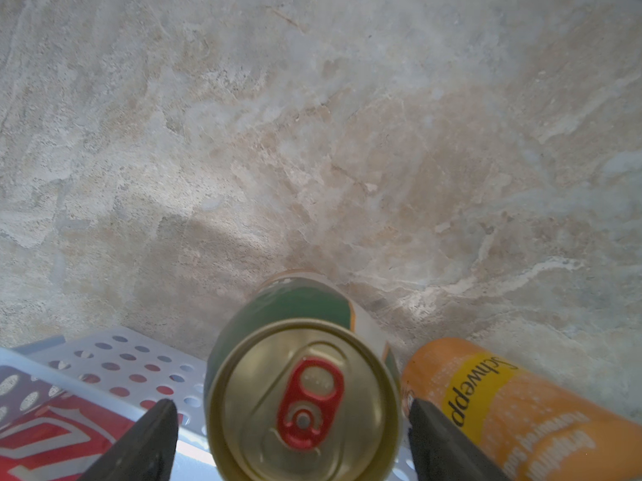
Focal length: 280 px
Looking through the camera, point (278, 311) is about 8.5 cm away.
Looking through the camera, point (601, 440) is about 9.6 cm away.
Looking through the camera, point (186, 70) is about 19.4 cm away.
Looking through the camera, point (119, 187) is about 18.7 cm away.
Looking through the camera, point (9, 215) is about 17.9 cm away.
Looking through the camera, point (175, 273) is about 18.8 cm away.
